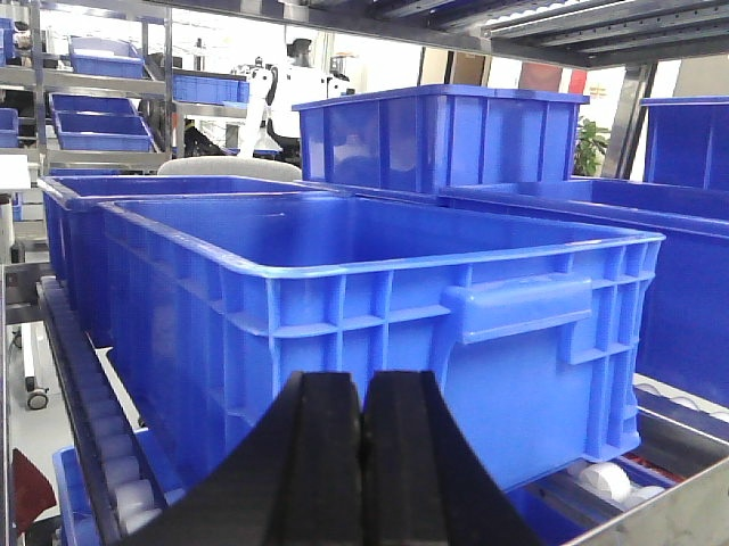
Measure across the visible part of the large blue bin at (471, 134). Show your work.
Physical span ≈ 49.9 cm
Endpoints: (302, 154), (577, 123)
Apparent span = √((577 − 302)² + (154 − 123)²) = 277 px
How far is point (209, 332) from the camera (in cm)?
31.8
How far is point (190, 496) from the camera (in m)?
0.078
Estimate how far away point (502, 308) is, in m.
0.307
